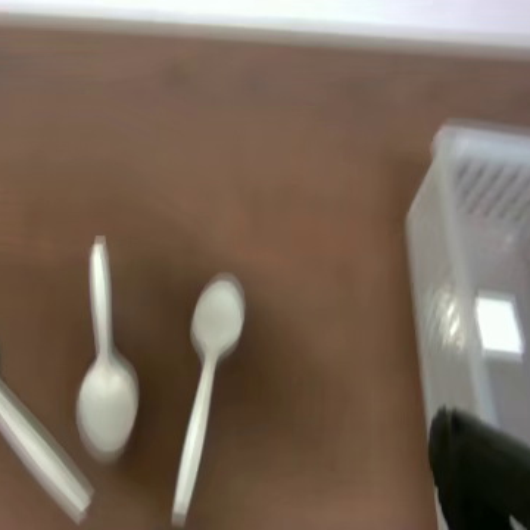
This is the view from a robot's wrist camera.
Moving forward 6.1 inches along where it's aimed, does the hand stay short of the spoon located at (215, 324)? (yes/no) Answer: yes
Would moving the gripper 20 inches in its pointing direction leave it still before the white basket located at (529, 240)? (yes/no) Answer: no
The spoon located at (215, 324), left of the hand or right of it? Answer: right
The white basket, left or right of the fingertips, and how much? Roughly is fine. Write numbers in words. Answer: eleven inches to the right
